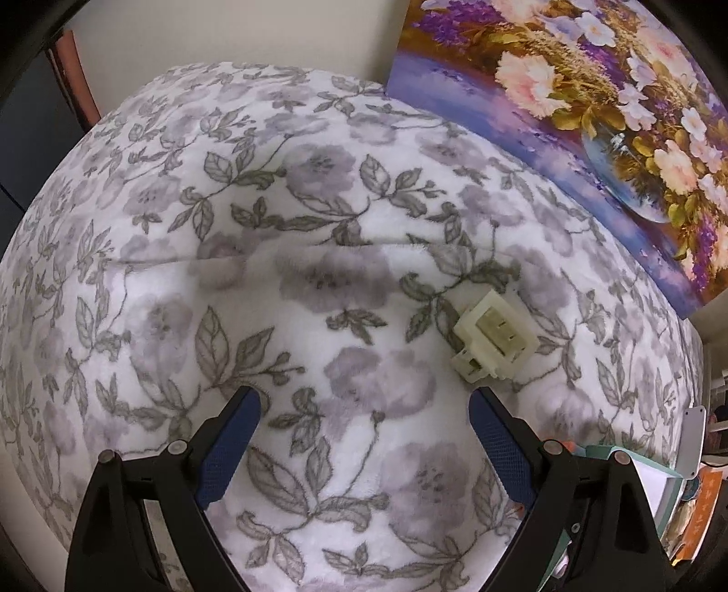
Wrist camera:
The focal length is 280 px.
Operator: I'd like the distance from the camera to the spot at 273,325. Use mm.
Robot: 172
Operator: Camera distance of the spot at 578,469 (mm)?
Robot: 53
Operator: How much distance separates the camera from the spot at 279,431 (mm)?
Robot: 153
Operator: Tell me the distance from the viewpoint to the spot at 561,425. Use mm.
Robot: 168
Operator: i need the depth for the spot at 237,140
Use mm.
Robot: 221
